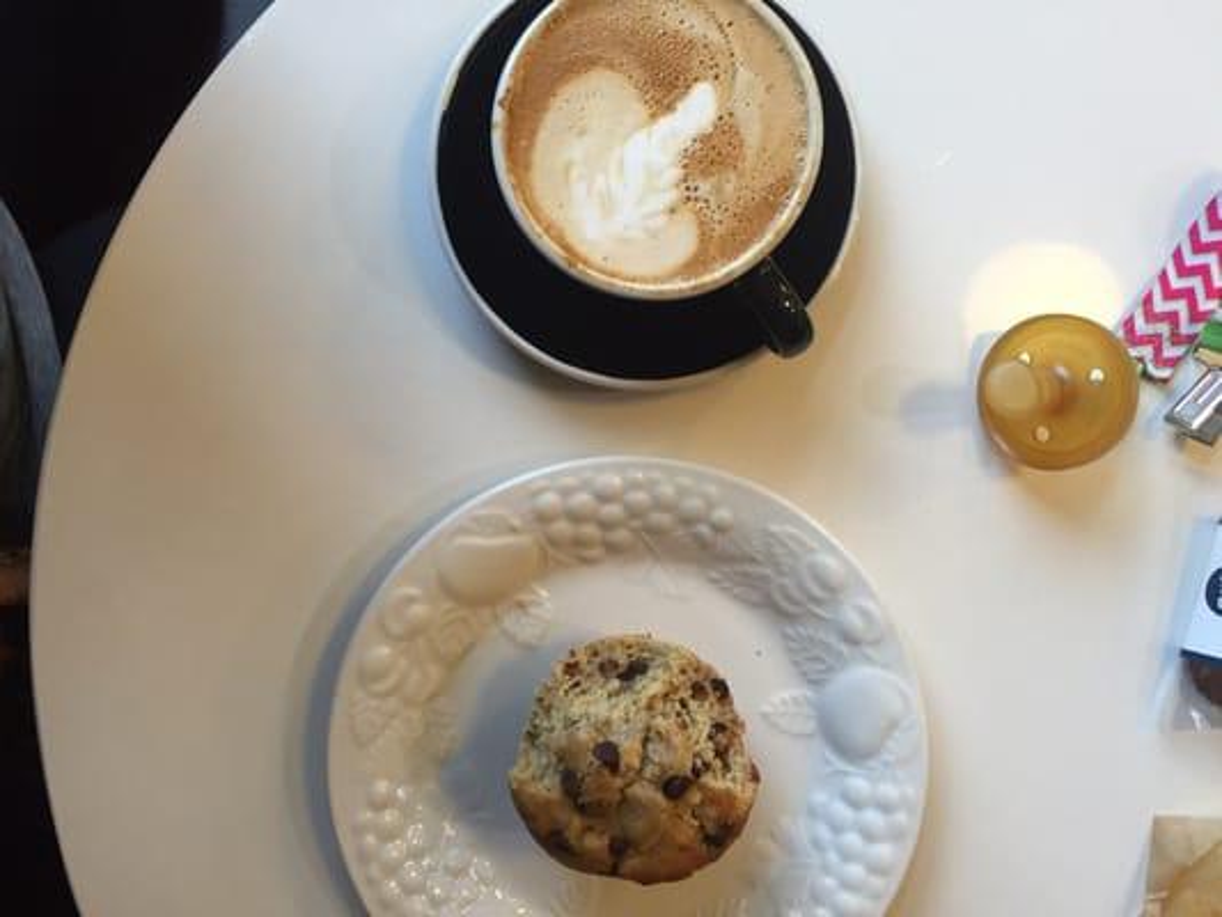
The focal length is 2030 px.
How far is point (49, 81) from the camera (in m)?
0.718
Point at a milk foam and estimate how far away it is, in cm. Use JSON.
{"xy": [620, 173], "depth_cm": 57.6}
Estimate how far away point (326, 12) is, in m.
0.591
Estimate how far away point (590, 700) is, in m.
0.573
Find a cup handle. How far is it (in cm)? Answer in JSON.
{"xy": [776, 308], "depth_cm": 57.0}
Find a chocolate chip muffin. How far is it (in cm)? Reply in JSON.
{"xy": [633, 762], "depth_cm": 56.6}
